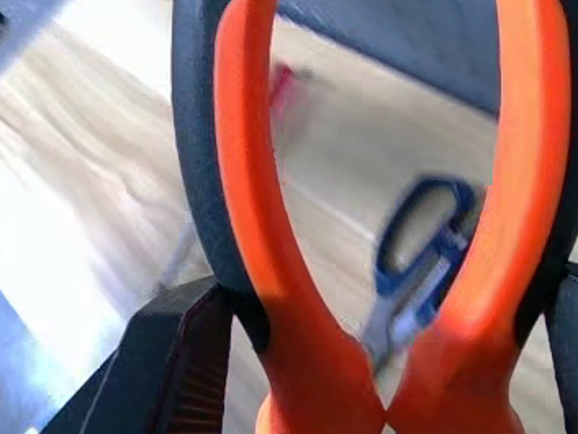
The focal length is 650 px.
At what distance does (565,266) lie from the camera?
0.288 ft

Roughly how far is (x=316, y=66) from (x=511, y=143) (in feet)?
1.229

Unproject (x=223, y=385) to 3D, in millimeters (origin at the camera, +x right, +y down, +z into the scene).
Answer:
(-9, 25, 94)

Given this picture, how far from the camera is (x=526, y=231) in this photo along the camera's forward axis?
0.274 feet

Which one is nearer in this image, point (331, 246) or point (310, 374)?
point (310, 374)

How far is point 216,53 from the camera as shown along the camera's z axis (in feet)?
0.278

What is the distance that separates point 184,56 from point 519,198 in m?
0.049

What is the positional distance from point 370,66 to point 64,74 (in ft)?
0.972

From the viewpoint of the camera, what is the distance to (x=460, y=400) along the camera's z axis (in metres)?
0.091

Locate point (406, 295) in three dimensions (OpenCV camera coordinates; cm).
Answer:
(6.3, 4.2, 33.5)

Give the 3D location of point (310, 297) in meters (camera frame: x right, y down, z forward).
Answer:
(0.003, 0.012, 0.092)

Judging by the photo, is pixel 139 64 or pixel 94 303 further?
pixel 139 64

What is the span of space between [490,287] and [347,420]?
2.9 centimetres

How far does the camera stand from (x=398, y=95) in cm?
40.5

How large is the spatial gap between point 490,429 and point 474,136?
29.4cm

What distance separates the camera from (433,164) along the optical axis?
37.1 cm

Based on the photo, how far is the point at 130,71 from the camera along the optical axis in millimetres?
538

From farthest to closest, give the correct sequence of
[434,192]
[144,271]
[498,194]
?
[144,271] → [434,192] → [498,194]

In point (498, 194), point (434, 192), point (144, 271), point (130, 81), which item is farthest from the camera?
point (130, 81)

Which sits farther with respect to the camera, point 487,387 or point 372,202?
point 372,202

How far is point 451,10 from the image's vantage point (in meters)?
0.336

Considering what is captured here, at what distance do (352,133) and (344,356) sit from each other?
1.065 ft

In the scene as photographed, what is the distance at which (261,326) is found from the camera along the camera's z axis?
91 mm
